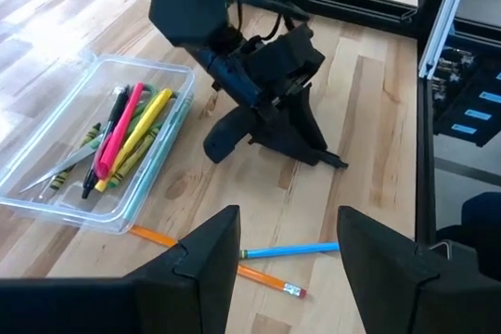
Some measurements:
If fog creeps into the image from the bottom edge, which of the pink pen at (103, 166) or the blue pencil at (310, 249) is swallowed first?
The blue pencil

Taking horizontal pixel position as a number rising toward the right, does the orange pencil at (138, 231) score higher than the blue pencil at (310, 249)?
No

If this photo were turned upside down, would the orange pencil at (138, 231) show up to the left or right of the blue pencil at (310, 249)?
Right

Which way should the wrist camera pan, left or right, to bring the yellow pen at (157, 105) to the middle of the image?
Left

